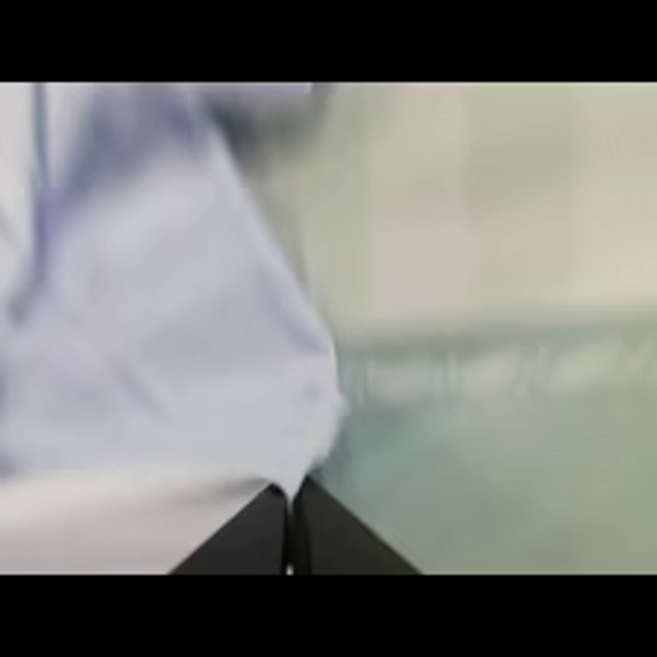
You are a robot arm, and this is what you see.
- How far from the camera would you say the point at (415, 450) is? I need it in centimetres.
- 29.7 cm.
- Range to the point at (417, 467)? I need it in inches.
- 11.7 in.
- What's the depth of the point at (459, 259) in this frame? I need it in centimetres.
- 27.8 cm.
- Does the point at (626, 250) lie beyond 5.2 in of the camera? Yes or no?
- Yes.
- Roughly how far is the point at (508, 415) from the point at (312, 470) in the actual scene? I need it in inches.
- 3.7 in.
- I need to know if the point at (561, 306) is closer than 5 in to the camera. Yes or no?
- No.
